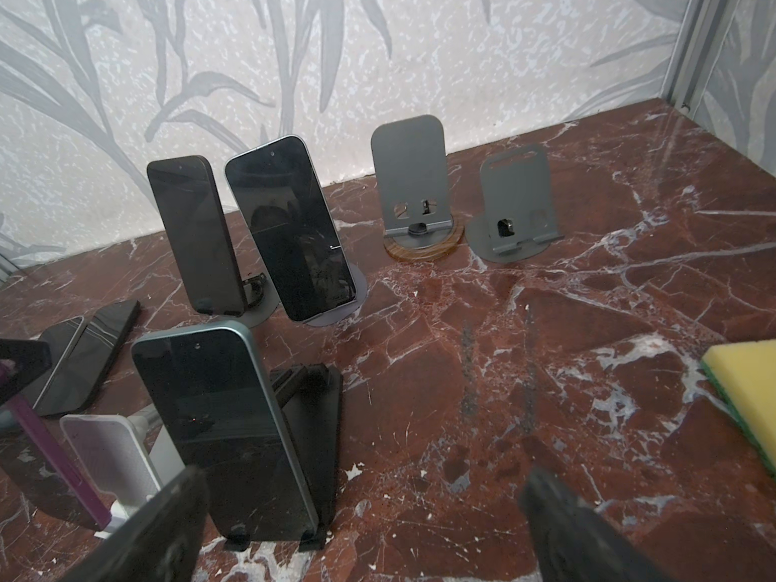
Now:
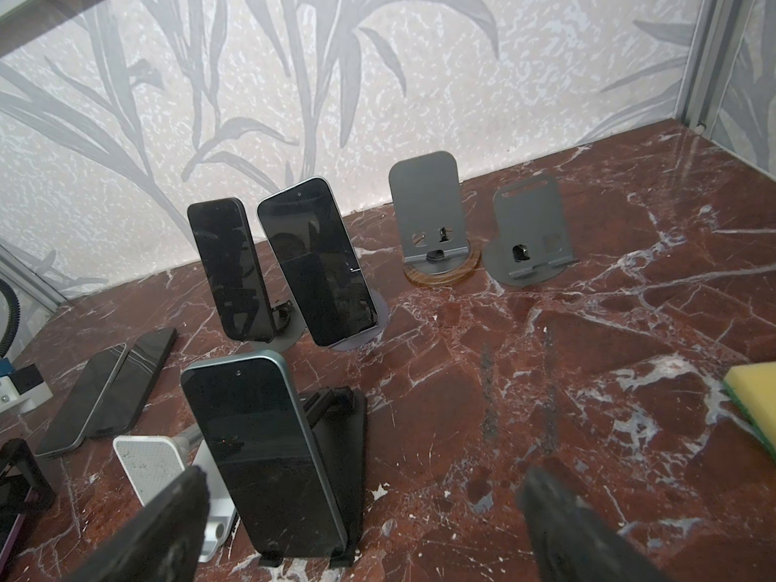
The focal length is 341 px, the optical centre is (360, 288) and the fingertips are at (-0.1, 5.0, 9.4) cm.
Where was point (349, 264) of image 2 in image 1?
[328, 241]
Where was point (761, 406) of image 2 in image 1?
[739, 386]
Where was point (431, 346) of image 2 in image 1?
[410, 323]
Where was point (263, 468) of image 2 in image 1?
[230, 447]
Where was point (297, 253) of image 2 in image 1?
[271, 224]
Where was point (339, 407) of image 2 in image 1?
[313, 385]
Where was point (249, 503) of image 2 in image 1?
[214, 484]
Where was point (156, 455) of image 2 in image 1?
[110, 436]
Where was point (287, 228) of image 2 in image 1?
[264, 201]
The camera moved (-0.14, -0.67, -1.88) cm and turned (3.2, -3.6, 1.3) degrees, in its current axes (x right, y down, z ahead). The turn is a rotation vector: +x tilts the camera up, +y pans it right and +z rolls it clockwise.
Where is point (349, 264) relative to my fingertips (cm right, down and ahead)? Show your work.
Match in image 1: (328, 241)
Lens distortion: small, but non-square pixels can throw off triangulation
Estimated depth ≈ 32.4 cm
Right of the camera ≈ -1.0 cm
Down from the camera ≈ -2.1 cm
Offset = (right, down, depth) − fingertips = (-1.0, -2.1, 32.4) − (-0.1, 5.0, 9.4) = (-0.9, -7.1, 23.0) cm
Between the fingers? no
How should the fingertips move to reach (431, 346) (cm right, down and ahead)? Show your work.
Match in image 1: (410, 323)
Lens distortion: small
Without the rotation = (410, 323) rotated by (-3.2, 3.6, -1.3) degrees = (434, 341)
Disparity in y = 341 − 346 = -5 px, too small to triangulate
Estimated depth ≈ 33.9 cm
Right of the camera ≈ 7.1 cm
Down from the camera ≈ 5.5 cm
Offset = (right, down, depth) − fingertips = (7.1, 5.5, 33.9) − (-0.1, 5.0, 9.4) = (7.2, 0.5, 24.5) cm
Between the fingers? no
